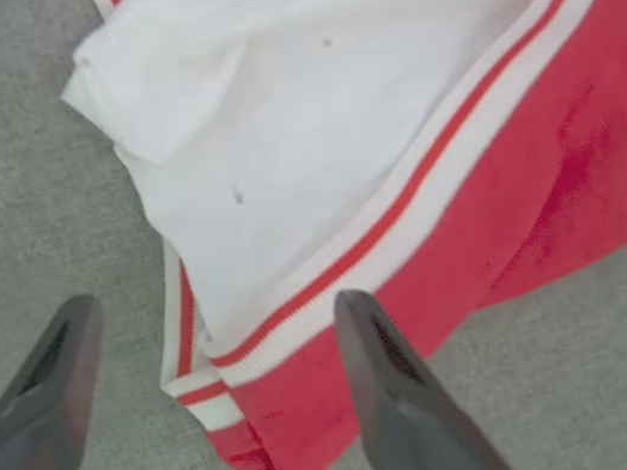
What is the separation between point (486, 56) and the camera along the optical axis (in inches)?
7.04

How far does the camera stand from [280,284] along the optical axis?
161 millimetres

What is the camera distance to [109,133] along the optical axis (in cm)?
15.9

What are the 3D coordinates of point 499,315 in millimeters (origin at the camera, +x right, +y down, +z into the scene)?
(55, 24, 186)

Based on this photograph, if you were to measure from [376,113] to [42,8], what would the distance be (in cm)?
10.8

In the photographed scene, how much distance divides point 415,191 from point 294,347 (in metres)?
0.054

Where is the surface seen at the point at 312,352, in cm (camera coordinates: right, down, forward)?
(-0.1, 3.1, 15.8)

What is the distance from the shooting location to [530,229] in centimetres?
18.6

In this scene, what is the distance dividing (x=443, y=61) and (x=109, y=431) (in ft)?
0.468

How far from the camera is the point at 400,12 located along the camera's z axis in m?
0.175

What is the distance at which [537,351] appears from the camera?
0.188 meters

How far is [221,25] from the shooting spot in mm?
160

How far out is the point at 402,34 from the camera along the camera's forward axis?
17.7 cm

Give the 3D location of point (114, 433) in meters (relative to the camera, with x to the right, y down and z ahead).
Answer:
(-0.055, 0.055, 0.157)

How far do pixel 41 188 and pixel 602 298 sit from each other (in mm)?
173

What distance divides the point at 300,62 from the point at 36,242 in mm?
92

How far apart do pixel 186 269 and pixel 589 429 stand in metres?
0.131

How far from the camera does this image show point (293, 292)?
159 millimetres
